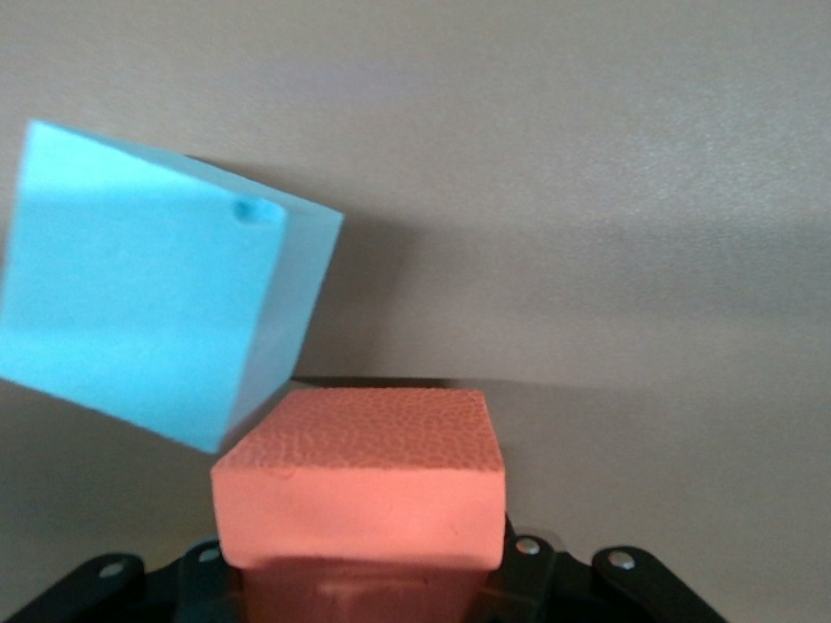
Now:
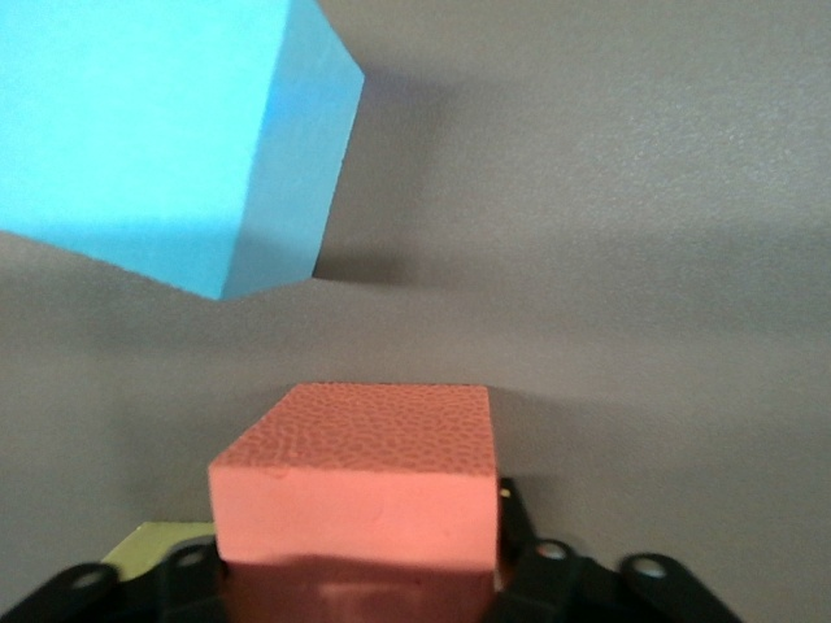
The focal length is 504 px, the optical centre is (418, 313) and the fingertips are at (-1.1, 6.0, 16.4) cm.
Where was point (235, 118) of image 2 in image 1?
[235, 320]
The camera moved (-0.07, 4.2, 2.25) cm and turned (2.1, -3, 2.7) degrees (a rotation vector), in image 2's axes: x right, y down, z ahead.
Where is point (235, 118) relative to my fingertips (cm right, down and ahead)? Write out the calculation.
Same point in image 1: (235, 320)
Lens distortion: small
With the camera's turn undone = (235, 320) rotated by (-2.1, 3, -2.7) degrees = (265, 346)
Shift in y = 346 - 118 = 228 px
Pixels from centre = 346 - 313 = 33 px
Depth = (focal length * move down - pixels from centre * move ahead) / shift = (504 * 4.2 - 33 * 2.25) / 228 = (2116.8 - 74.25) / 228 = 2042.55 / 228 = 9.0 cm
Right of the camera = (x - centre x) * depth / focal length = (235 - 418) * 9.0 / 504 = -3.3 cm
Down from the camera = (y - centre y) * depth / focal length = (118 - 313) * 9.0 / 504 = -3.5 cm
Offset = (right, down, depth) - fingertips = (-3.3, -3.5, 9.0) - (-1.1, 6.0, 16.4) = (-2.2, -9.5, -7.4) cm
Between the fingers? no
